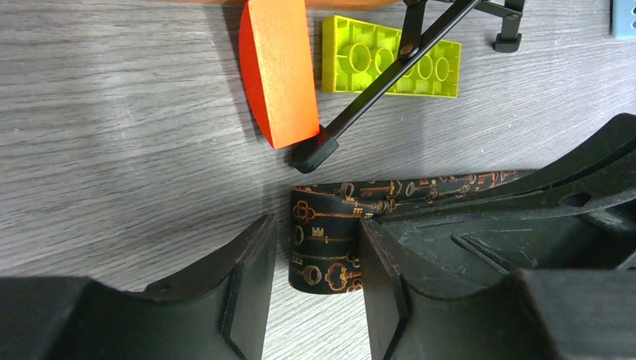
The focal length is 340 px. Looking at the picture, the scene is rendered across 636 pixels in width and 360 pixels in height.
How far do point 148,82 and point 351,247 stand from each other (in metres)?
0.100

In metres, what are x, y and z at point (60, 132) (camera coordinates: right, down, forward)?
(-0.080, -0.015, 0.106)

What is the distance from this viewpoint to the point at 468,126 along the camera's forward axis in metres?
0.242

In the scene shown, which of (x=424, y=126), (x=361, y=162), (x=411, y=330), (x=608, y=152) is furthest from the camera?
(x=424, y=126)

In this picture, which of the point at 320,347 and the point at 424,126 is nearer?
the point at 320,347

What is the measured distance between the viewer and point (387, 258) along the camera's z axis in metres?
0.092

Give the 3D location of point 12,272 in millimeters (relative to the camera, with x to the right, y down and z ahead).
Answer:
(-94, 28, 104)

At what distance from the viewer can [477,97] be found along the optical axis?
0.798 ft

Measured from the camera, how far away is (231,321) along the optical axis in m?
0.072

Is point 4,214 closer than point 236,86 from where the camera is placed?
Yes

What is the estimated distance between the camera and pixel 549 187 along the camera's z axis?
0.456 ft

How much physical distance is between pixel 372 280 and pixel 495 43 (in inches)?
8.33

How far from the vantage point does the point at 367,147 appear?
186mm

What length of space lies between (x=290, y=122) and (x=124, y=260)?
0.264 ft

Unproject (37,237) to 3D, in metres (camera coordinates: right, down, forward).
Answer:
(-0.088, 0.018, 0.106)

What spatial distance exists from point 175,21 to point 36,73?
0.149ft

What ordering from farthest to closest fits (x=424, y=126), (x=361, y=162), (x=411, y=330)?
(x=424, y=126)
(x=361, y=162)
(x=411, y=330)

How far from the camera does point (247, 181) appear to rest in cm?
14.6

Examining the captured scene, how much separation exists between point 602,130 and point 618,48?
0.401 metres

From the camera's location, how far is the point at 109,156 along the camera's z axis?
115 mm

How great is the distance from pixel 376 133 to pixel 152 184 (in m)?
0.116

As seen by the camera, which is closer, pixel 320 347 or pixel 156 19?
pixel 156 19

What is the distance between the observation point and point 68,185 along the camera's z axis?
109mm
